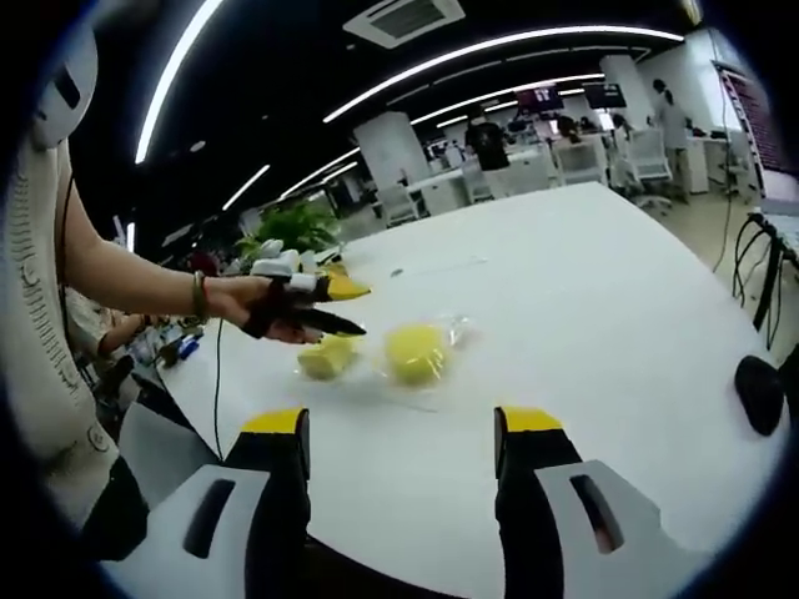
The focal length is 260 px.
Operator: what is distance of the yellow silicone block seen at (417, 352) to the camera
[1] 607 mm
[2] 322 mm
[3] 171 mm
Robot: 2
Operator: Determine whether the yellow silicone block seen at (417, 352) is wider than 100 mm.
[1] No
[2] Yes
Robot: 1
